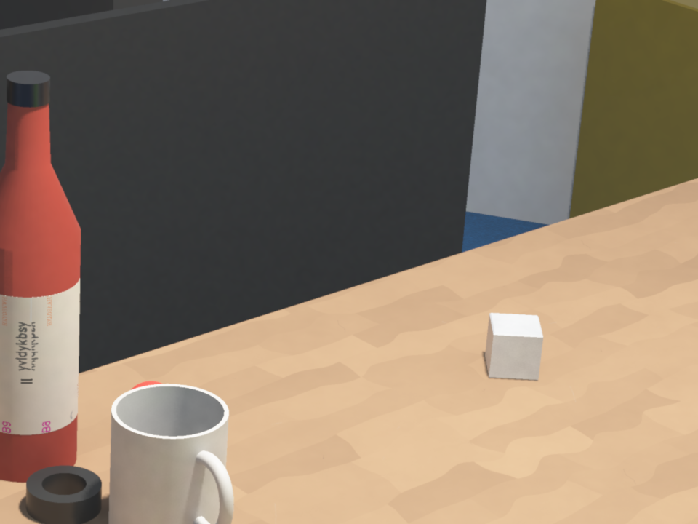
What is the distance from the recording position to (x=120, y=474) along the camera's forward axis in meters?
1.390

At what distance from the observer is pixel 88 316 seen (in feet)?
6.916

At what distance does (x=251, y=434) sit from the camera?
1.571m

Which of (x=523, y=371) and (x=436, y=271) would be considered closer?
(x=523, y=371)

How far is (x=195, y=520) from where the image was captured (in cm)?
139.4

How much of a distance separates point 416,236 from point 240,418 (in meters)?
0.871

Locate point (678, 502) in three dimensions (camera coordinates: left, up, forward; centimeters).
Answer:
(-25.0, -18.2, 151.8)

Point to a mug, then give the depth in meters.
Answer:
[169, 463], 1.370 meters

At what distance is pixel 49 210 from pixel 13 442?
0.179 m

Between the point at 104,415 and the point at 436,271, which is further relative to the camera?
the point at 436,271

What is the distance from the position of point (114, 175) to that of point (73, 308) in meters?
0.633

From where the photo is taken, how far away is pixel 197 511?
4.571 feet

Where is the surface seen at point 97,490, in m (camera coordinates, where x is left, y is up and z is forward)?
(0.181, -0.164, 1.436)

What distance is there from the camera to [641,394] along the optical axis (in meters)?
1.683

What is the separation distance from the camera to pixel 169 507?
4.540 feet

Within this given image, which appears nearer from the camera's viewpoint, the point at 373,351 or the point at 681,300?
the point at 373,351

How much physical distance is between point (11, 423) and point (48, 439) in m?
0.030

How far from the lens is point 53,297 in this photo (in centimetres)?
142.7
